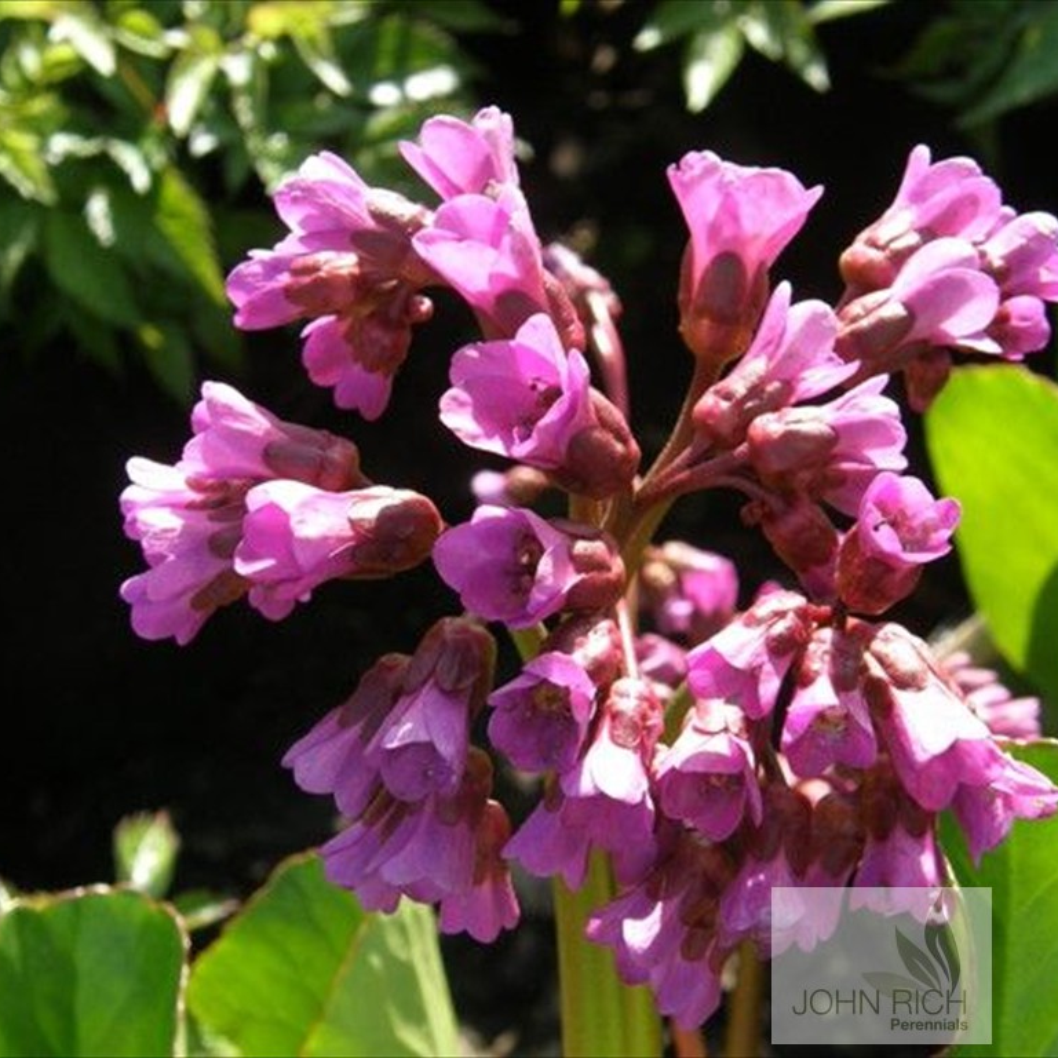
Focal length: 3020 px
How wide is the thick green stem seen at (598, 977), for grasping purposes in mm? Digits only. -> 13
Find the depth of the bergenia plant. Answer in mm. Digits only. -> 415
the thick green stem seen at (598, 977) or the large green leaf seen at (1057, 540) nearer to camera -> thick green stem
